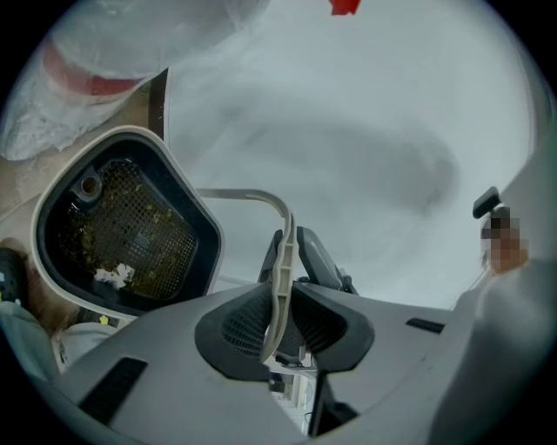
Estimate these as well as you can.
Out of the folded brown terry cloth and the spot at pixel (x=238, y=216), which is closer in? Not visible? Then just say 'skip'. skip
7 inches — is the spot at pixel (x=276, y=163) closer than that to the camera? nope
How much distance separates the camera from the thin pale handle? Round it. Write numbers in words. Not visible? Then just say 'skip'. four inches
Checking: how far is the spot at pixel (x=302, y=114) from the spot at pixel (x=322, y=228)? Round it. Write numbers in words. eleven inches
